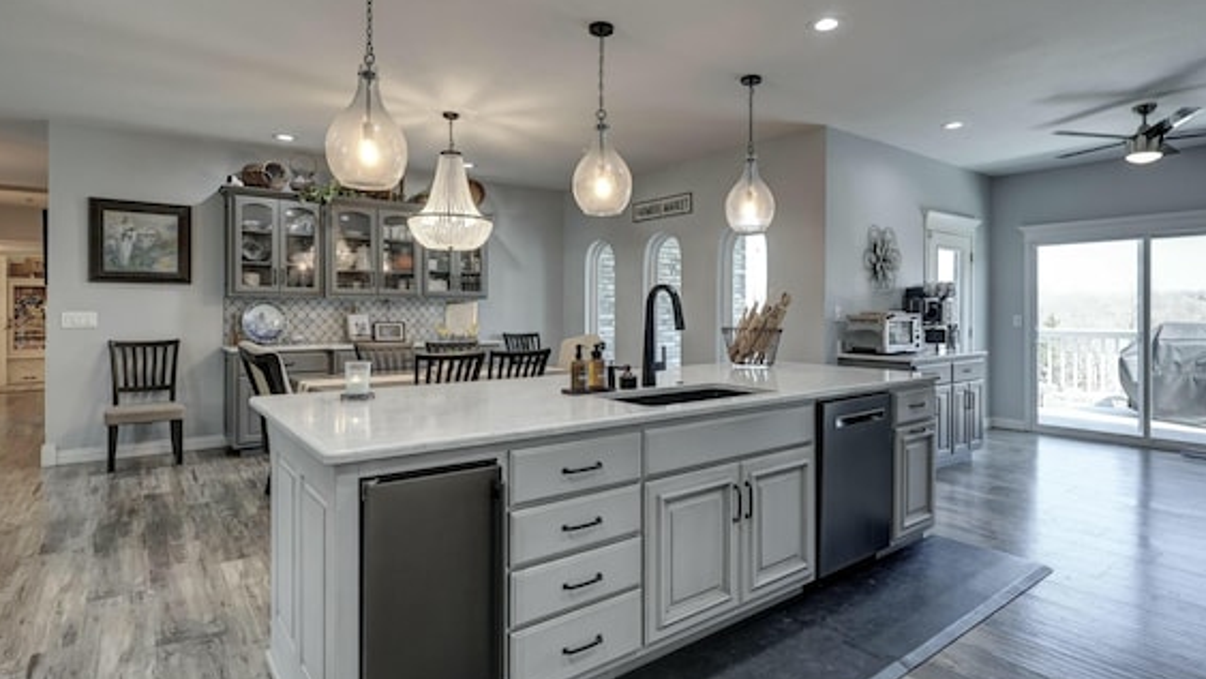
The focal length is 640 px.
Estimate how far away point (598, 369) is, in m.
2.643
